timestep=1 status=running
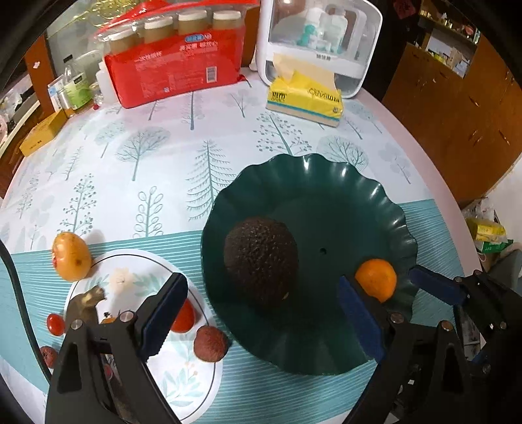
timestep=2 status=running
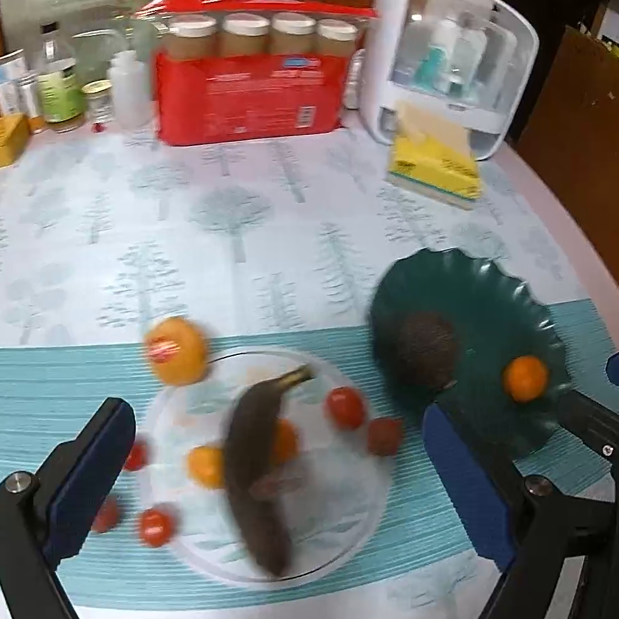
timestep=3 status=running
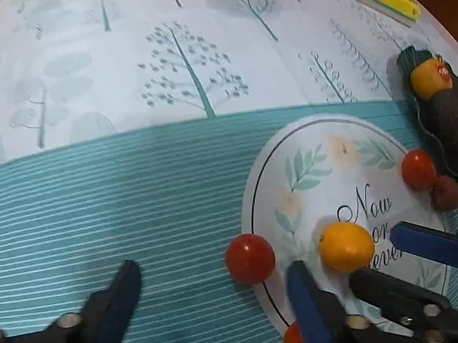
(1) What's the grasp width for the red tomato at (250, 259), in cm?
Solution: 2.7
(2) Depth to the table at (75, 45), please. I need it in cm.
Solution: 21.8
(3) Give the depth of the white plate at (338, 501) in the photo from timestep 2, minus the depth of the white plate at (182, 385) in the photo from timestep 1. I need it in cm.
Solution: 13.9
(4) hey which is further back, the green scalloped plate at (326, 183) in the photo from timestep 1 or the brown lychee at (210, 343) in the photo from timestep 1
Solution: green scalloped plate
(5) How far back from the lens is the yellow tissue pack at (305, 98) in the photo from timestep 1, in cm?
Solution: 29.2
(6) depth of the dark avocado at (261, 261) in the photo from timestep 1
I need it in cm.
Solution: 13.6
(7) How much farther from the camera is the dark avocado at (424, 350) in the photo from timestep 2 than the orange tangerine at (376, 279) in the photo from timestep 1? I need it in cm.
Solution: 13.7
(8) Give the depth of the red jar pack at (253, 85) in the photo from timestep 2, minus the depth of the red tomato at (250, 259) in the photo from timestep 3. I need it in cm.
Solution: 32.2
